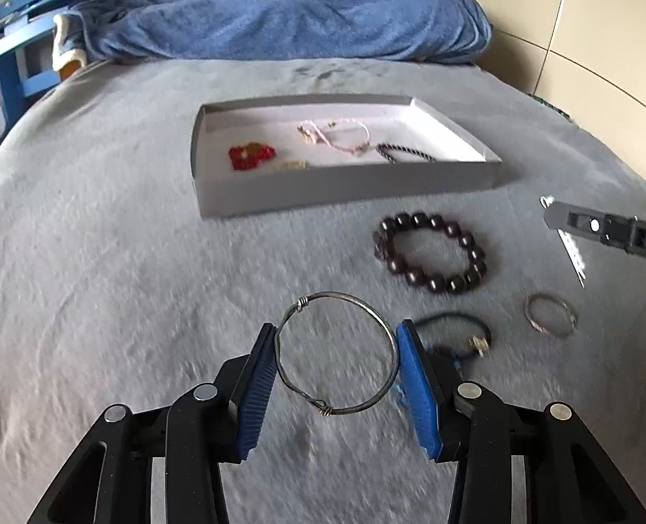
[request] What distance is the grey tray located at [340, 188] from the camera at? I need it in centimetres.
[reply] 24.8 cm
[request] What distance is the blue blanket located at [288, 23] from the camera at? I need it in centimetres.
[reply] 70.6 cm
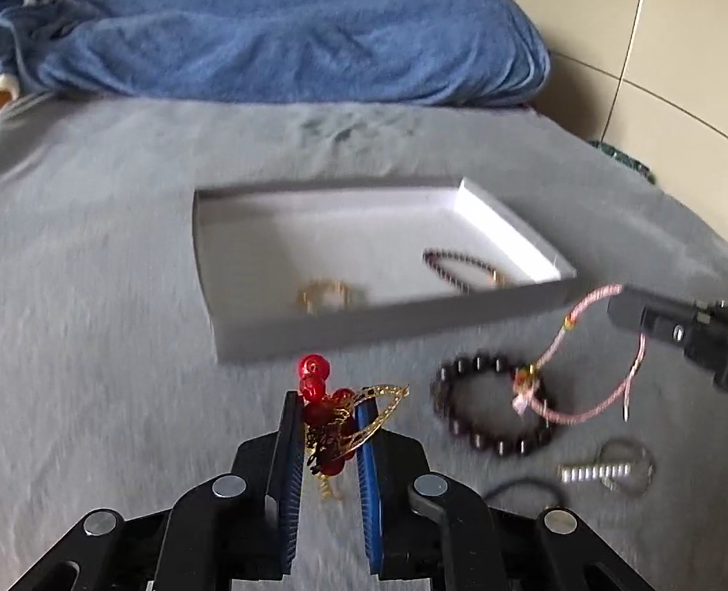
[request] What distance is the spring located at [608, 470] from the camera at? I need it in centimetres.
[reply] 22.2 cm
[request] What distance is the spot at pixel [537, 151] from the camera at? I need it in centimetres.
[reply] 74.9 cm
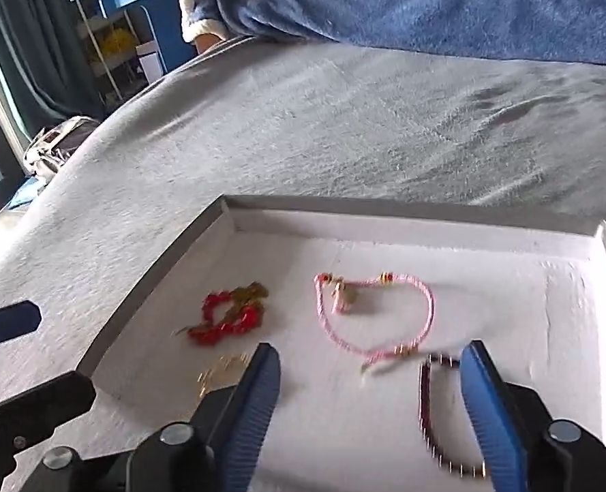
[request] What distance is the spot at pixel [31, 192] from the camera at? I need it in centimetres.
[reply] 154.5 cm
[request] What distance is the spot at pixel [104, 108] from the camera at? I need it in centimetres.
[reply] 186.1 cm
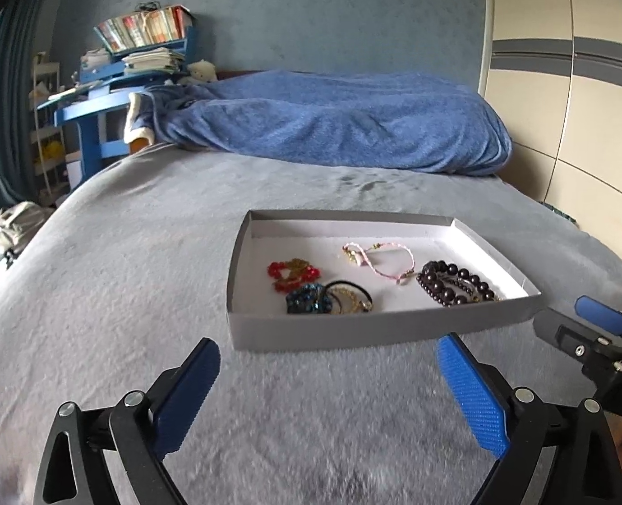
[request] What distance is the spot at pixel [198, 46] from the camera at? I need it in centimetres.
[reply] 120.8 cm
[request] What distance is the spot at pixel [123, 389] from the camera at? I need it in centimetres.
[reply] 14.3 cm
